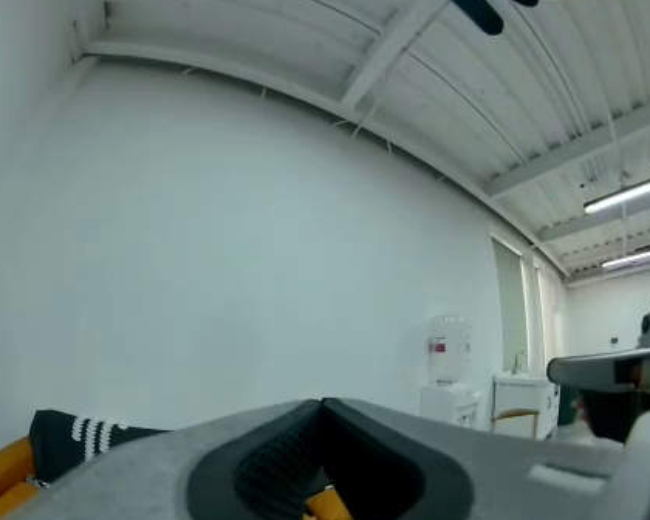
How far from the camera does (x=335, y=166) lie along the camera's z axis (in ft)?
5.196

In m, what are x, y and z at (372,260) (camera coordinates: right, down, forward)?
(0.303, 0.002, 1.487)

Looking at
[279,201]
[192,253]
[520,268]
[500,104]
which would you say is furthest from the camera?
[520,268]

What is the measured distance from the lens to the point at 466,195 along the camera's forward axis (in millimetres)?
2445

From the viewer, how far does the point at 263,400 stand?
94.8cm

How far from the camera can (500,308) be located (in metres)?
2.237

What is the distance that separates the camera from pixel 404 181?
1915mm

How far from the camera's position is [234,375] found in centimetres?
93.1

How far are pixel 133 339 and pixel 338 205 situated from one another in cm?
132.3

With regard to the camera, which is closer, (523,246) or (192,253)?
(192,253)

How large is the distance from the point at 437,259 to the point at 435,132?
1.129 metres

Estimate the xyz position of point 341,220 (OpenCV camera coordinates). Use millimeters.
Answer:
(102, -249, 1465)

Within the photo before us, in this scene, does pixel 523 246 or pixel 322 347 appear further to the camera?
pixel 523 246

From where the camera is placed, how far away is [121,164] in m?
0.951

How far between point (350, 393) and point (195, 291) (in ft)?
3.157

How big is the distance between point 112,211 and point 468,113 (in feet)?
8.141

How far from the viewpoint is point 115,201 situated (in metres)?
0.897

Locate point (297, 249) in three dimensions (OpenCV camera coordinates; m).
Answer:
(-0.147, -0.056, 1.268)

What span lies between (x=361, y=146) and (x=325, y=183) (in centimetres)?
57.8

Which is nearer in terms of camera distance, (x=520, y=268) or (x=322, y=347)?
(x=322, y=347)

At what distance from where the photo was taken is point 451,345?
4.416ft

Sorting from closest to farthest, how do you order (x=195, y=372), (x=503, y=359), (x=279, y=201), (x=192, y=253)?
1. (x=195, y=372)
2. (x=192, y=253)
3. (x=279, y=201)
4. (x=503, y=359)

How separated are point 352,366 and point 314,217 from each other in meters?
0.886
